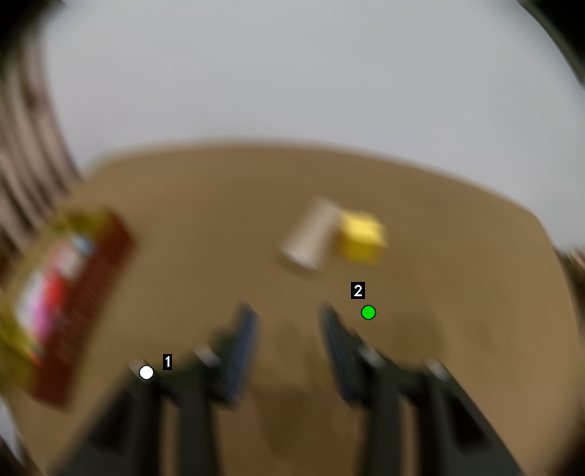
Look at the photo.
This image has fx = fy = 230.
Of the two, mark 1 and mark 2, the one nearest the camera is mark 1.
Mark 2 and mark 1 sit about 15.8 cm from each other.
